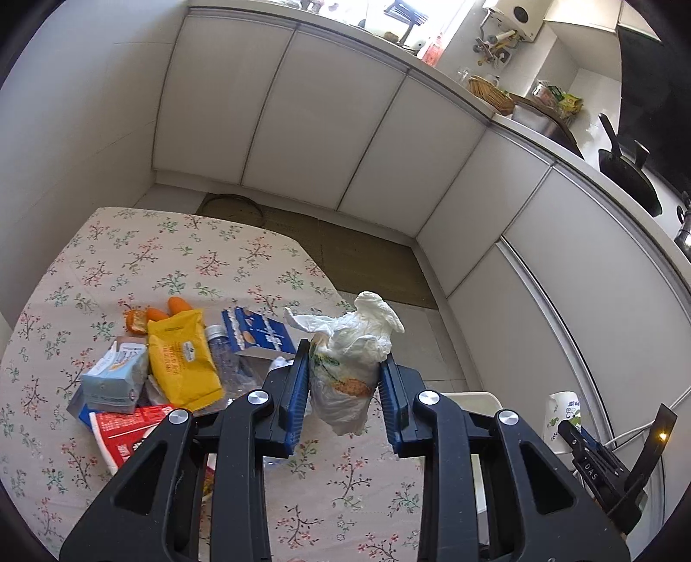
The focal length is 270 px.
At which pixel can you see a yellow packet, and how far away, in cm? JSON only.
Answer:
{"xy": [182, 363], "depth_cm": 23.5}

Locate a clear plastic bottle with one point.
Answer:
(229, 363)

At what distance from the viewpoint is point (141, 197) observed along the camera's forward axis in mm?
774

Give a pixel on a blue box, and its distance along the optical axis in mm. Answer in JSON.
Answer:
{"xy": [259, 333], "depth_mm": 300}

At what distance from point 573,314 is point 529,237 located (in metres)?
0.273

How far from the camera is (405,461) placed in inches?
11.53

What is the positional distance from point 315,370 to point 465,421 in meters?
0.065

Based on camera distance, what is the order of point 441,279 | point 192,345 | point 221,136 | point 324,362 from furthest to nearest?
point 441,279, point 221,136, point 192,345, point 324,362

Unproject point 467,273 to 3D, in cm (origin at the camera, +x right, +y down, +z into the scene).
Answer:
(43.4, -3.6, 87.3)

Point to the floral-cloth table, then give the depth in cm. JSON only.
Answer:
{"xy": [173, 260], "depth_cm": 35.3}

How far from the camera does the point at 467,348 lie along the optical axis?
80.4 cm

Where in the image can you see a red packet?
(125, 432)

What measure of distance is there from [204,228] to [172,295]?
0.161 m

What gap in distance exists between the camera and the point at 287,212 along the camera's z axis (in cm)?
106.4

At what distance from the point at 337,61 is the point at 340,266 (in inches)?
28.82

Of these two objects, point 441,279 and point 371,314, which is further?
point 441,279

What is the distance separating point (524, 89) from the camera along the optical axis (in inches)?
34.71

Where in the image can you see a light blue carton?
(115,381)

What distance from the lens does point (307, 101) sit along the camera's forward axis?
0.732 m

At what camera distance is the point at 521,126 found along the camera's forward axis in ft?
2.146

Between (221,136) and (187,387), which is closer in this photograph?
(187,387)

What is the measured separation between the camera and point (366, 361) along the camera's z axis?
0.344ft

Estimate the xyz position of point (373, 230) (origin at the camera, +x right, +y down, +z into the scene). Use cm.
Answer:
(12.9, -23.6, 118.5)
